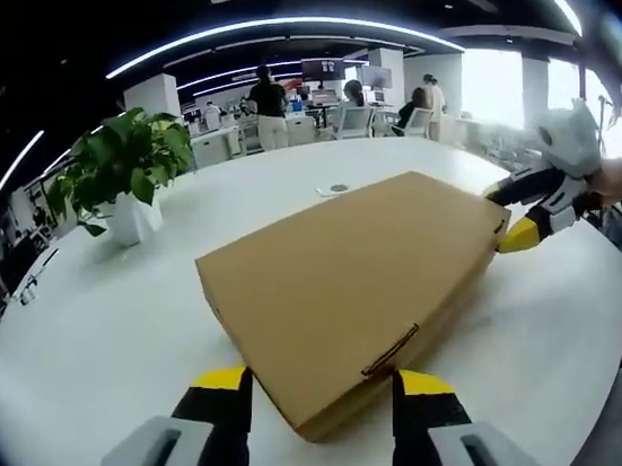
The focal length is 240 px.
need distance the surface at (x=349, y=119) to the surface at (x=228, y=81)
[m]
4.793 m.

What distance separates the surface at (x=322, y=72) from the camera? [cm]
263.8 cm.

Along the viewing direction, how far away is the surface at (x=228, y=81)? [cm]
514.1 cm.

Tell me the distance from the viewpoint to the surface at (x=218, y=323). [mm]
238 mm.

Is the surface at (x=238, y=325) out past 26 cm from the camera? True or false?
False.

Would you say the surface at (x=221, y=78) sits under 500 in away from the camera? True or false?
True.

